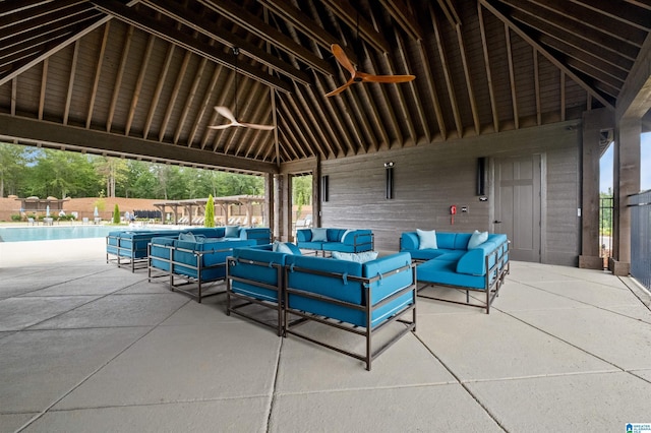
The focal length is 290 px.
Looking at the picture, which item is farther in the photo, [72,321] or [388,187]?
[388,187]

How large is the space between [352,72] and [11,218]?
28.2 metres

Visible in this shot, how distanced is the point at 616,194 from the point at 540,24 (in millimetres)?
3572

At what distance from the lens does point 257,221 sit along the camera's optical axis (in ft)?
77.3

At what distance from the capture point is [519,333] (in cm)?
295

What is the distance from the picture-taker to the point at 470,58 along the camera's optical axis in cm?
649

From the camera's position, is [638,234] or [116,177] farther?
[116,177]

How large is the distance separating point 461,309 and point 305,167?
8601 millimetres

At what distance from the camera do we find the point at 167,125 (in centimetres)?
866

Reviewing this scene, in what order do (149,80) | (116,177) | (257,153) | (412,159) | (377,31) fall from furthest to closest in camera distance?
(116,177) → (257,153) → (412,159) → (149,80) → (377,31)

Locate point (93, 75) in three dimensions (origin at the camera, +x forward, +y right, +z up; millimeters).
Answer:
(6738, -5329, 3230)

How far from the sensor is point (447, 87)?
7.20m

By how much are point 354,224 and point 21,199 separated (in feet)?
84.7

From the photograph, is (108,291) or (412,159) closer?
(108,291)

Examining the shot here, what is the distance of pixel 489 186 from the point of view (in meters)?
7.54

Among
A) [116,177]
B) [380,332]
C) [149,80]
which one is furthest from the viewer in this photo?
[116,177]

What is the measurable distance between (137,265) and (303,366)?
612 centimetres

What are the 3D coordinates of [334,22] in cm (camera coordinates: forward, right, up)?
(654, 19, 431)

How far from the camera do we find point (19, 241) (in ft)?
41.2

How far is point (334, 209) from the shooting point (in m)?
10.8

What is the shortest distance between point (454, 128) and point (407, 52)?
2.48 metres

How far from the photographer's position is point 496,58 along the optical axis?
630 centimetres

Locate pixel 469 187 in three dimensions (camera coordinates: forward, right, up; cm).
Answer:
(785, 385, 77)
